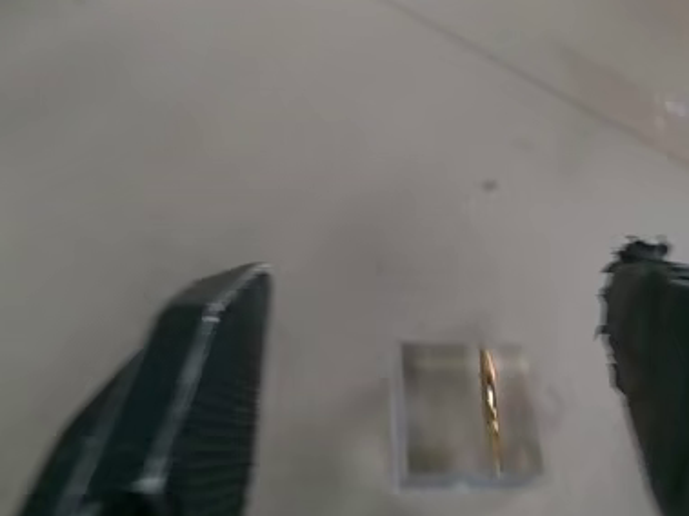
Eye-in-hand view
Behind point column 126, row 391, at a greater camera distance, sits point column 479, row 15, by 18.6 centimetres.
From the camera's viewpoint, the closer of point column 455, row 53 and point column 379, row 260 is point column 379, row 260.
In this image, the depth of point column 448, row 498 is roughly 15.3 centimetres.
Along the camera's viewing axis, point column 473, row 84 is 23.7 centimetres out.
